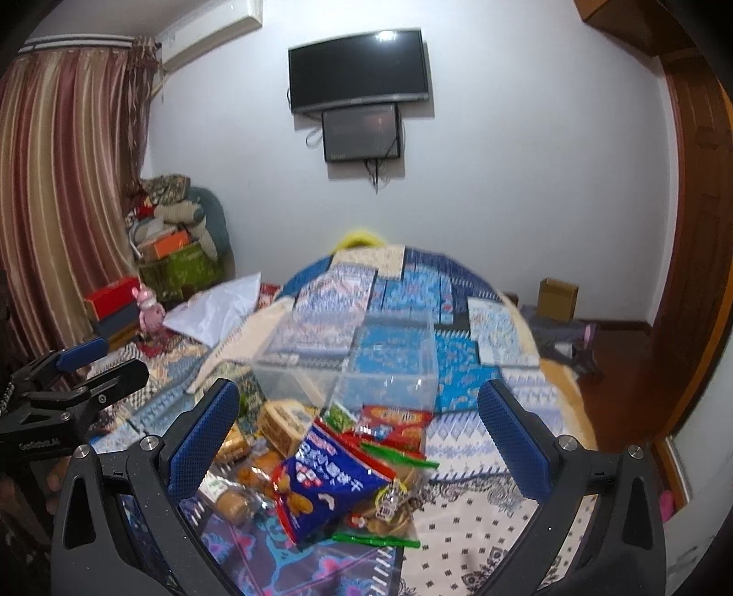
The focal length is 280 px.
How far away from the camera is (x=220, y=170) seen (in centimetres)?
153.8

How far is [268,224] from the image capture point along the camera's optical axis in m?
1.635

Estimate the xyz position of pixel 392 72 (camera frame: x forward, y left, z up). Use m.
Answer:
(1.032, -0.168, 1.132)

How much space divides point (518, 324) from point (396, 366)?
13.31 inches

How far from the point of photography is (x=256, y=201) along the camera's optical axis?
158.4 cm

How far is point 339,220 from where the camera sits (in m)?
1.530

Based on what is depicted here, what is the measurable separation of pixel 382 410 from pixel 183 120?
2203 mm

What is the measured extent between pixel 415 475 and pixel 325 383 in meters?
0.168

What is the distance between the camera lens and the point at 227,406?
0.097 metres

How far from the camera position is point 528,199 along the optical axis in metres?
1.220

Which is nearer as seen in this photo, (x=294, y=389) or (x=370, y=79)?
(x=294, y=389)

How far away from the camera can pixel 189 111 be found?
1378mm

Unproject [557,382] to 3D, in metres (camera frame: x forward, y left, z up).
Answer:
(0.377, -0.333, -0.129)

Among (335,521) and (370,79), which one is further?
(370,79)

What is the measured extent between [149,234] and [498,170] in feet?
6.508

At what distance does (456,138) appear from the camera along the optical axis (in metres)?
1.185

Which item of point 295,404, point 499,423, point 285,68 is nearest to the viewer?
point 499,423

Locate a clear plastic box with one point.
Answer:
(348,362)

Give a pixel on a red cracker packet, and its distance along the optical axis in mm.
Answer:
[394,424], 301 mm
